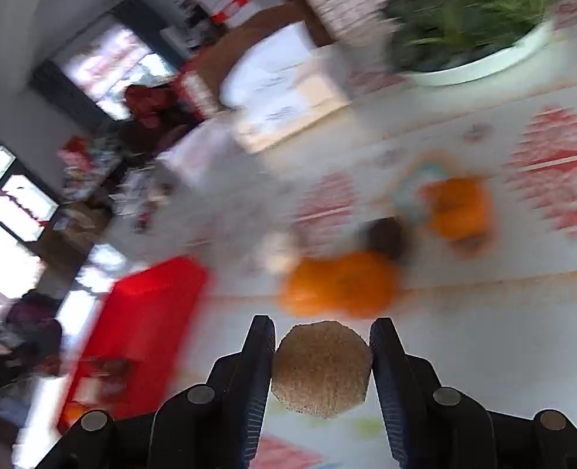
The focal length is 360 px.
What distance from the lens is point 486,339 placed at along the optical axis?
13.6 cm

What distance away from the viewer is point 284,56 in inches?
14.69

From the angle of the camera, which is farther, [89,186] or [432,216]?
[89,186]

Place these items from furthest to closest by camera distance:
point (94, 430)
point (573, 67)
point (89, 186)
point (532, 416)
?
point (89, 186), point (573, 67), point (532, 416), point (94, 430)

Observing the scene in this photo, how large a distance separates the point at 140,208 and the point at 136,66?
6.21 m

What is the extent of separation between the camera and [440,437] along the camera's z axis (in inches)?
2.60

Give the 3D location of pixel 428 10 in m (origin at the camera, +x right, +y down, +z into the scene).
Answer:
(0.116, -0.193, 0.250)

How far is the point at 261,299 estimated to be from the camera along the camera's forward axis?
0.874 ft

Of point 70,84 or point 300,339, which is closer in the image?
point 300,339

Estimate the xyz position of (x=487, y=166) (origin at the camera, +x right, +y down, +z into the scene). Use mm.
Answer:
(119, -41, 191)

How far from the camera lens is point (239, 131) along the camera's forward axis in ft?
1.39

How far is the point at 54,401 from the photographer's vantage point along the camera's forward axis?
50.1 cm

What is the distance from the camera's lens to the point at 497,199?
0.17m

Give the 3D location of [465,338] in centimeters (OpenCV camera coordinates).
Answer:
(7.9, 4.7, 14.3)

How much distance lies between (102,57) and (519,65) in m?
6.80

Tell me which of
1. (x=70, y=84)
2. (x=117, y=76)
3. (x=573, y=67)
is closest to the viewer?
(x=573, y=67)

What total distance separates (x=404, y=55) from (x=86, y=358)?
1.697 ft

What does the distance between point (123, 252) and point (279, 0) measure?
2541mm

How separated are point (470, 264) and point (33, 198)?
5.75m

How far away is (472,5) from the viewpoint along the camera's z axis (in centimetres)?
20.4

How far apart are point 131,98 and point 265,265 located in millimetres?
3727

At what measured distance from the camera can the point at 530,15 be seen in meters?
0.19

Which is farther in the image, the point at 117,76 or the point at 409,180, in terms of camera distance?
the point at 117,76
